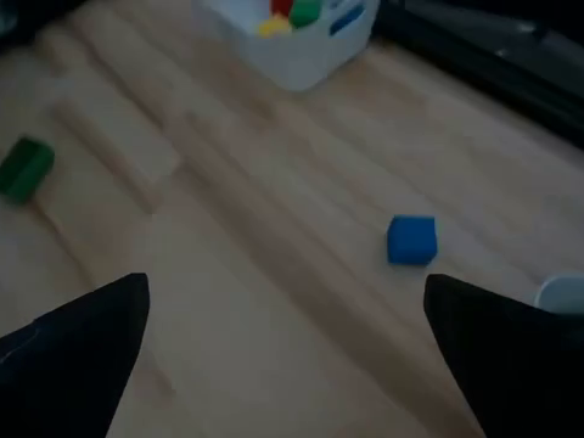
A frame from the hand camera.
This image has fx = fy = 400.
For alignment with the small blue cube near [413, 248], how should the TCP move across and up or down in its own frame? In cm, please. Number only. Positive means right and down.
10.5, 6.4

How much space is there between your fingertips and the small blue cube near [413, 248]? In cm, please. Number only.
20.7

